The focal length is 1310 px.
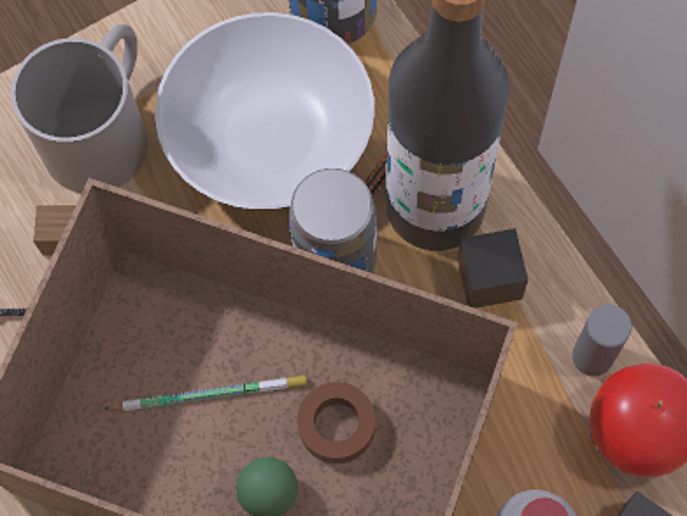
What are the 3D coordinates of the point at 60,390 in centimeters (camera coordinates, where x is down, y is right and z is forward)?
(9.6, -20.4, 95.0)

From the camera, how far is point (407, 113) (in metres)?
0.814

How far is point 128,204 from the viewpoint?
35.04 inches

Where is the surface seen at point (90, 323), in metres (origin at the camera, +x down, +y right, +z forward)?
(0.048, -0.186, 0.967)

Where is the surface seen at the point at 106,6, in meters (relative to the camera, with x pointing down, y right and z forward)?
(-0.390, -0.369, 2.075)

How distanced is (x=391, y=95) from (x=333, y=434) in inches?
10.05

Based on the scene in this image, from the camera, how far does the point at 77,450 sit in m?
0.934

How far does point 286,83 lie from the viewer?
103.5 centimetres

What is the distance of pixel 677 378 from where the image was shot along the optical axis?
88.2 cm

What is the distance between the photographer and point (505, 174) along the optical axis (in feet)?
3.312

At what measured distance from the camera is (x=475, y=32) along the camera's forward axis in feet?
2.462

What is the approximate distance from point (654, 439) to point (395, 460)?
0.603ft

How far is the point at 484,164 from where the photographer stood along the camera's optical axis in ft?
2.854

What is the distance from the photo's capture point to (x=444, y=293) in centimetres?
97.4
